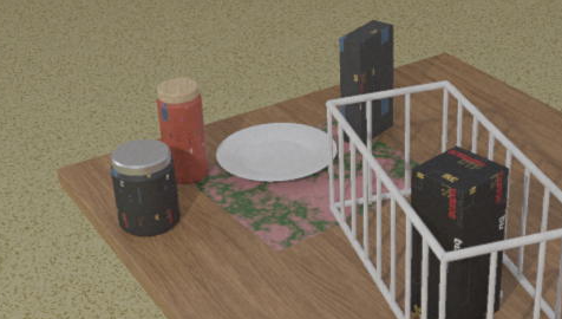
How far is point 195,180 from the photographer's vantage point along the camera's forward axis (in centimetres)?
147.3

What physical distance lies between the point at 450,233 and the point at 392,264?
103 millimetres

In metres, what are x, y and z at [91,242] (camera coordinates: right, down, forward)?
(-0.466, 0.205, 2.506)

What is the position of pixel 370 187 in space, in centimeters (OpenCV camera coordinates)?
(12.2, 3.8, 139.3)

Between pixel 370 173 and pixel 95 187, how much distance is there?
1.334ft

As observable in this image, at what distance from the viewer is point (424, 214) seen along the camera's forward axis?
1111 mm

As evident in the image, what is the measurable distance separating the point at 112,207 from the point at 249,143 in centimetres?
24.7

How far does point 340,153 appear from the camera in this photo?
1.299 meters

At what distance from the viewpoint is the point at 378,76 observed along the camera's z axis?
153.0 cm

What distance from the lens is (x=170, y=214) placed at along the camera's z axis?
135.8 centimetres

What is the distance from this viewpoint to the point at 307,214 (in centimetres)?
139.1

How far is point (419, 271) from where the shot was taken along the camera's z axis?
1153 mm

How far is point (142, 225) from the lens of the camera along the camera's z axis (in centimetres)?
134.7

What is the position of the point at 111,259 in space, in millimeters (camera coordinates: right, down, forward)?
(-406, 239, 2439)

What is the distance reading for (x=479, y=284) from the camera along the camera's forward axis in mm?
1135

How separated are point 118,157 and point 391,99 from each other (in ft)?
1.528
